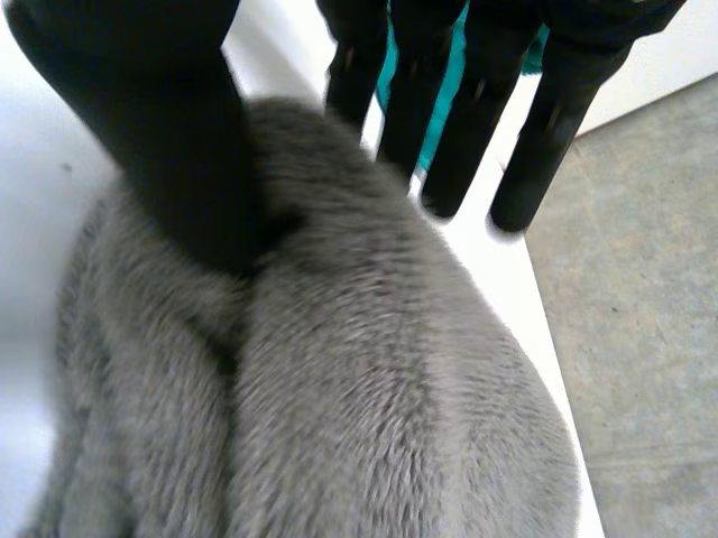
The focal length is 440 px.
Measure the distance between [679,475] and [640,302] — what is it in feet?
0.772

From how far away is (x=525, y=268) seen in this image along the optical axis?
0.727m

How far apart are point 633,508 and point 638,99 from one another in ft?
2.178

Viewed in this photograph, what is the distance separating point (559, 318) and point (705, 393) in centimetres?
20.9

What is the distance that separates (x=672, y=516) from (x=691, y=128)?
1.945 feet

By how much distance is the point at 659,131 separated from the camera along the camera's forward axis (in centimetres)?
75.8

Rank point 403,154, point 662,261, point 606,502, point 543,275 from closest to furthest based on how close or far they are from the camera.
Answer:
point 403,154 < point 606,502 < point 662,261 < point 543,275

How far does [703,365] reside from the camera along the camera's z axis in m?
0.569

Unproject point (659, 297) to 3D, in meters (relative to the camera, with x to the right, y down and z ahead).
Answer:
(0.443, 0.047, 0.638)

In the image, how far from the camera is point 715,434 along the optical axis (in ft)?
1.746

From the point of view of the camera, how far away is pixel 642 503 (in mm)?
543

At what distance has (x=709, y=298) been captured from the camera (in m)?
0.600

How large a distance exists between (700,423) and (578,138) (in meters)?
0.539

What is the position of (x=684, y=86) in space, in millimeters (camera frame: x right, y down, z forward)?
(569, -308, 754)

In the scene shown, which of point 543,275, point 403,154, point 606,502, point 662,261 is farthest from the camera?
point 543,275

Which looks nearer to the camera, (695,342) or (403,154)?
(403,154)

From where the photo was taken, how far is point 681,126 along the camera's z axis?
737mm

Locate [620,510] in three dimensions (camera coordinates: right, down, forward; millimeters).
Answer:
(336, 310, 552)

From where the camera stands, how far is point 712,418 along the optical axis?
1.770ft

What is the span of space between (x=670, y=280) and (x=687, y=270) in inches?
0.99

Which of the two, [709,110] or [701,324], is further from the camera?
[709,110]

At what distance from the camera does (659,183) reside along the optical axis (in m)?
0.716

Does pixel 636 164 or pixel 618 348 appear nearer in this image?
pixel 618 348
